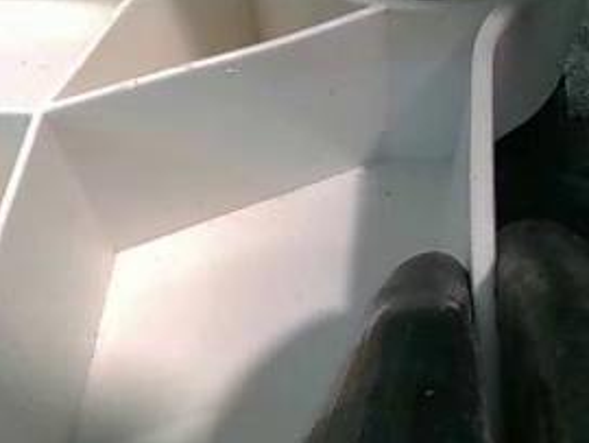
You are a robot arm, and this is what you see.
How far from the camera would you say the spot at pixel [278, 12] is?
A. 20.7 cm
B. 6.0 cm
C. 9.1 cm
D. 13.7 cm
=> D. 13.7 cm
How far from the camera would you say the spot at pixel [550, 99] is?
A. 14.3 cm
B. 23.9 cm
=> A. 14.3 cm
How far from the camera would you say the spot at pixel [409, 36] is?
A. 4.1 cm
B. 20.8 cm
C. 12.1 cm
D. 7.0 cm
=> C. 12.1 cm
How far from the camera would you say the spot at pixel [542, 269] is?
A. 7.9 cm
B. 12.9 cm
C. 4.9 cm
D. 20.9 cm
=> A. 7.9 cm
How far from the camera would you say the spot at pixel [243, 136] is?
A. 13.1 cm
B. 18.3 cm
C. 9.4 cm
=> A. 13.1 cm
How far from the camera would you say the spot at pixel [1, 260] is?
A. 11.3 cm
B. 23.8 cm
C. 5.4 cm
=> A. 11.3 cm
